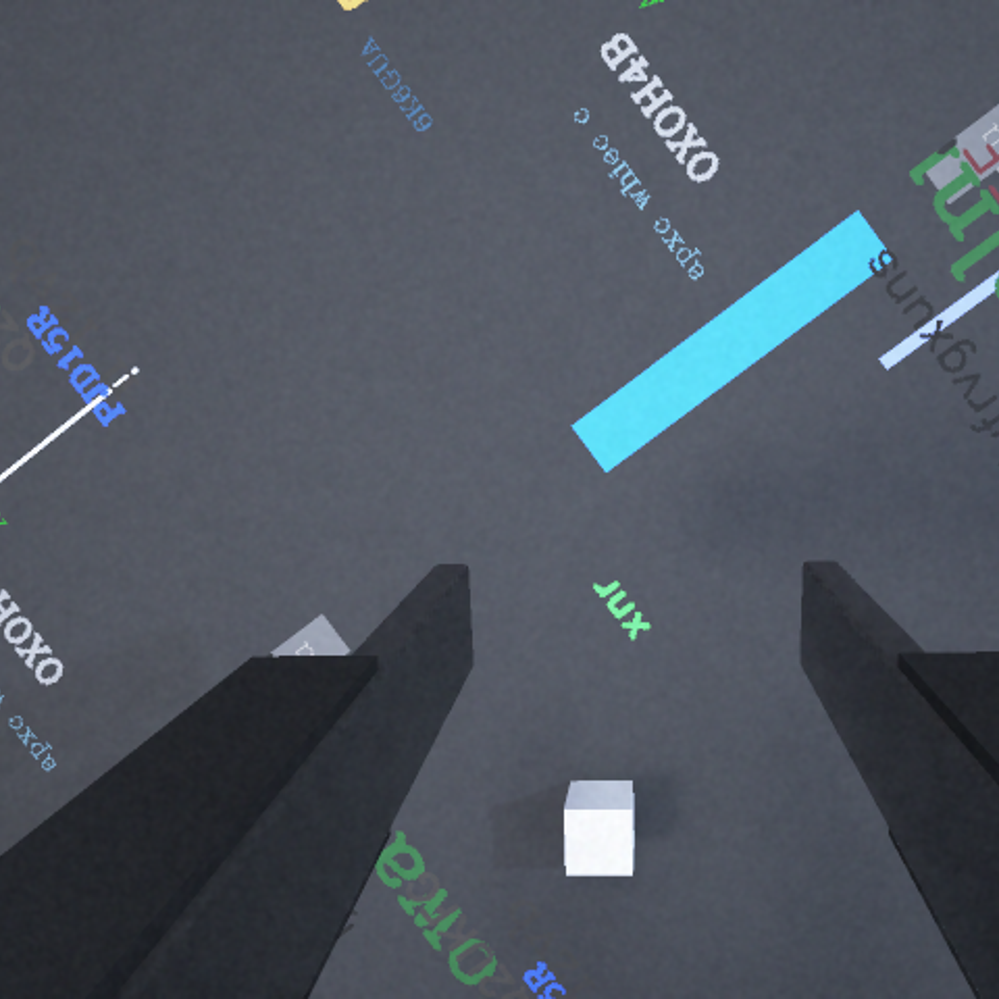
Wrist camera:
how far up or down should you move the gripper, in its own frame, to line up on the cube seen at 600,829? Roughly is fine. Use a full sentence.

The gripper-frame vertical offset from the gripper line to the cube seen at 600,829 comes out to 3 in down.

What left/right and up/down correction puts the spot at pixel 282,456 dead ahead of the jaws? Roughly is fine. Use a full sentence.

You point straight at the spot at pixel 282,456 after moving 4 in left and 1 in up.

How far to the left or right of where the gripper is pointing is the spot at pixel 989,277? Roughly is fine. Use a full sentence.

With respect to the gripper tips, the lateral displacement of the spot at pixel 989,277 is 4 in right.

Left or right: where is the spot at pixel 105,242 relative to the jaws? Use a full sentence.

To line up with the spot at pixel 105,242, the gripper must shift left.

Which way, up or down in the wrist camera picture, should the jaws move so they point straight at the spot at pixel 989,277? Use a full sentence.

In image space, the end effector points at the spot at pixel 989,277 after moving up.

